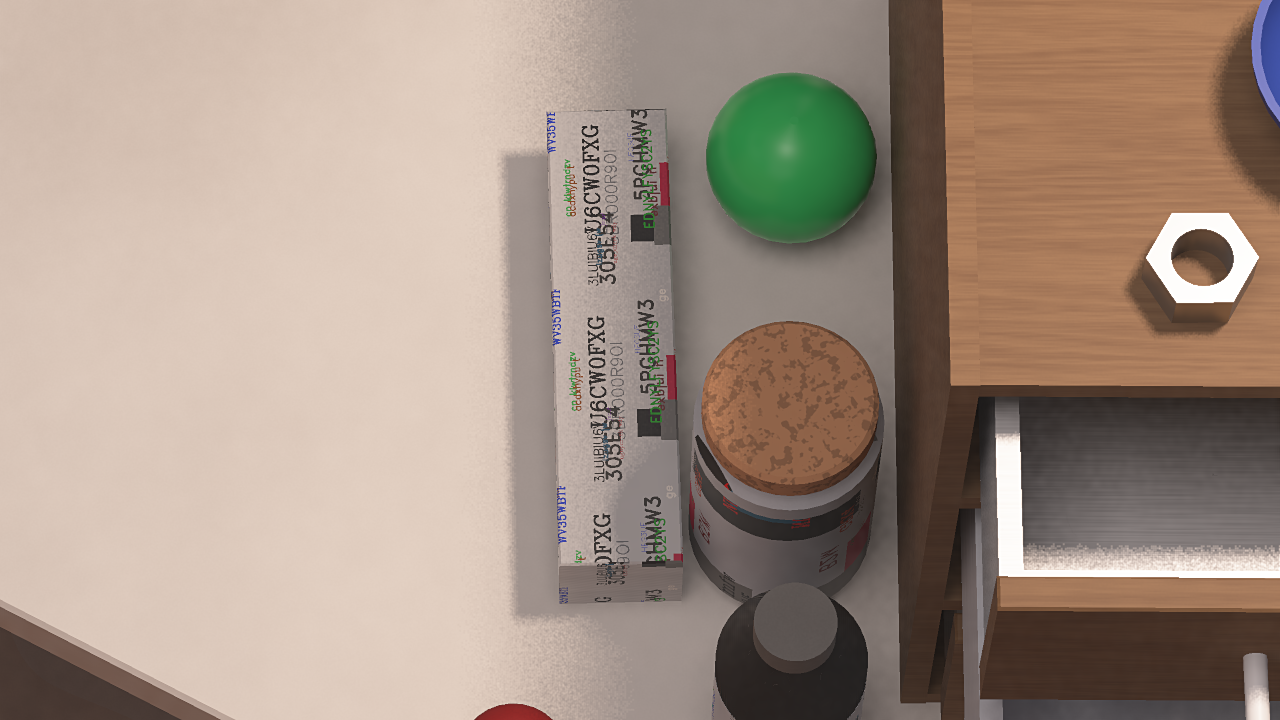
The box at (614, 357) is how far from the camera?
A. 207 centimetres
B. 57 centimetres
C. 30 centimetres
D. 109 centimetres
=> A
Which is more close to camera, pixel (223, 609) or the nut at (1208, 239)?
A. the nut at (1208, 239)
B. pixel (223, 609)
=> A
Estimate the camera's range to the jar at (784, 461).
A. 196 centimetres
B. 303 centimetres
C. 126 centimetres
=> A
Report the depth value at the ball at (791, 157).
A. 366 centimetres
B. 208 centimetres
=> B
